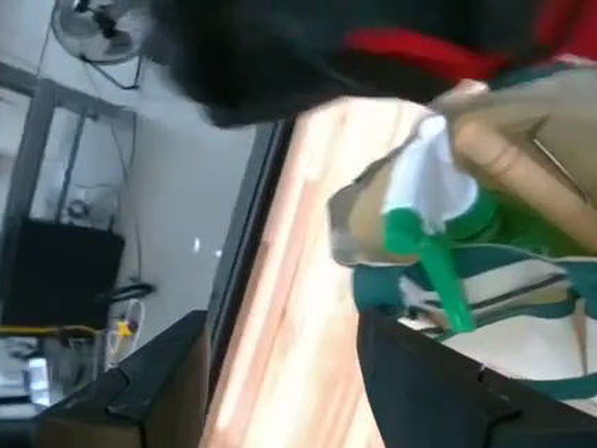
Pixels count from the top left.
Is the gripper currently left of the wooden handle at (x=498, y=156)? Yes.
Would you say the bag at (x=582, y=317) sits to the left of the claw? No.
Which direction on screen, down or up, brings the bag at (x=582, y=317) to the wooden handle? Up.
